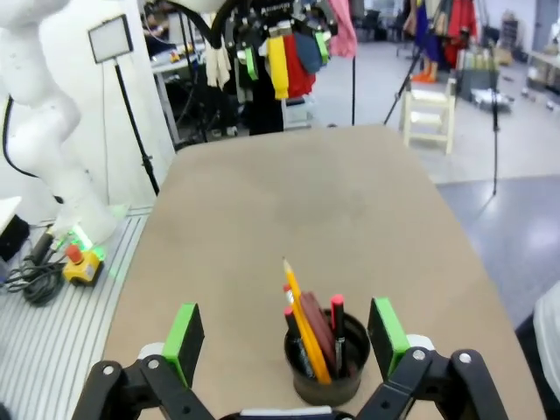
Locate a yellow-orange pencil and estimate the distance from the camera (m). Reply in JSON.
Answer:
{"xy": [301, 319], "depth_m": 0.296}

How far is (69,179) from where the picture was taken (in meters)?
0.66

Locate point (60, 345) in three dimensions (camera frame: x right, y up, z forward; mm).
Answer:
(-494, -287, 555)

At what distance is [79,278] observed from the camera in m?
0.67

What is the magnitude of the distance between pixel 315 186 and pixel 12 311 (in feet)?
2.86

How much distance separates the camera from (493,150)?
8.008 feet

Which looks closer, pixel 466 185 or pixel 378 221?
pixel 378 221

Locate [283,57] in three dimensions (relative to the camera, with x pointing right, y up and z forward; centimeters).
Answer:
(2.1, 85.0, 153.9)

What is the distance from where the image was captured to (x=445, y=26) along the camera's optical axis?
302.8 centimetres

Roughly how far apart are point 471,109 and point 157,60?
11.461ft

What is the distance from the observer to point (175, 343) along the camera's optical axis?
0.11m

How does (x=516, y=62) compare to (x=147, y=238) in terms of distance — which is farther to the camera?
(x=516, y=62)

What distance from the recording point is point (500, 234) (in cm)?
169.1

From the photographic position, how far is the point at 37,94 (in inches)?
20.84

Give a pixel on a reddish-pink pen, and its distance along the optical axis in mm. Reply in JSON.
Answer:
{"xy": [318, 323], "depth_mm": 301}

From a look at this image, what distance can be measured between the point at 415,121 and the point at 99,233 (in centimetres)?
257.5

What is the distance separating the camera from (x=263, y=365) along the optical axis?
0.37m

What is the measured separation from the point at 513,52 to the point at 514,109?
3.73m

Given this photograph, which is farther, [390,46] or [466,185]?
[390,46]

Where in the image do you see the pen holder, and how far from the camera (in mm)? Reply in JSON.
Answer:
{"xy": [326, 371], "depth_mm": 294}
